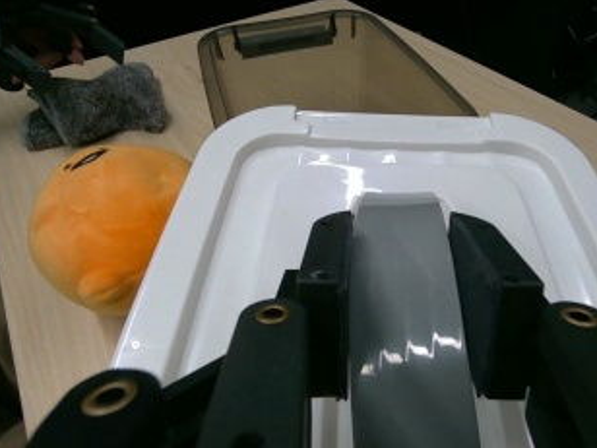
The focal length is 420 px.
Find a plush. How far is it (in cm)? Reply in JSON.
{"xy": [105, 198], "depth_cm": 26.7}
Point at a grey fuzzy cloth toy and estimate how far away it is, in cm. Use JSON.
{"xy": [97, 107], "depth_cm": 46.5}
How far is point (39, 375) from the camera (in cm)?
28.7
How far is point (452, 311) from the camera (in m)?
0.08
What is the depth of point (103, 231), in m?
0.26
